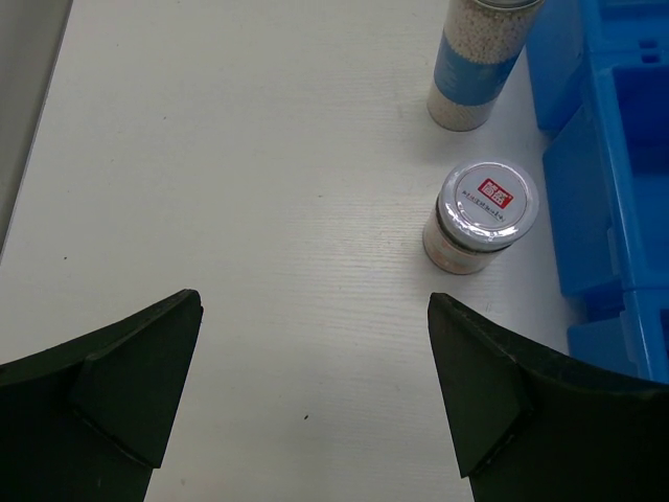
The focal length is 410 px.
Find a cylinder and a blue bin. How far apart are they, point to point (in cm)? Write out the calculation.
Cylinder: at (484, 36), depth ≈ 26.9 cm
Blue bin: at (575, 30), depth ≈ 28.5 cm
Gap across the image ≈ 7.2 cm
Depth gap = 28.5 - 26.9 = 1.6 cm
Total distance = √(gap across the image² + depth gap²) = √(7.2² + 1.6²) = 7.4 cm
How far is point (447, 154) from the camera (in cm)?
37.2
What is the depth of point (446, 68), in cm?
31.6
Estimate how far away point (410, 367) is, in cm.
32.8
